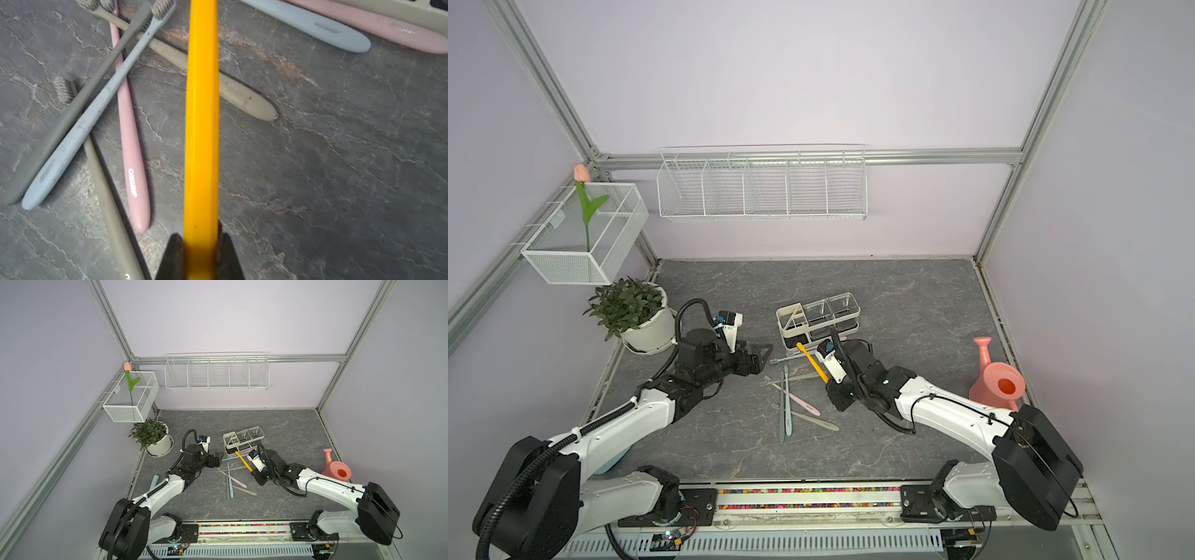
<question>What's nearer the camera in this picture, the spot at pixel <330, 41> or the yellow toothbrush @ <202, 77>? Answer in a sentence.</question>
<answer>The yellow toothbrush @ <202, 77> is nearer.</answer>
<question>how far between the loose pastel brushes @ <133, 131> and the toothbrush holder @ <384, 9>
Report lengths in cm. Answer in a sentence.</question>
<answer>It's about 19.7 centimetres.</answer>
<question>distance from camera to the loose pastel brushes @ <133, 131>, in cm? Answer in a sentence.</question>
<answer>That's 18.2 centimetres.</answer>
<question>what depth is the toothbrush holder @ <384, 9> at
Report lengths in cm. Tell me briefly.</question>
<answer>Around 18.0 centimetres.</answer>
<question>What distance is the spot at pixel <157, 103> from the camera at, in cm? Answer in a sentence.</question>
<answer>The spot at pixel <157, 103> sits about 19.0 centimetres away.</answer>
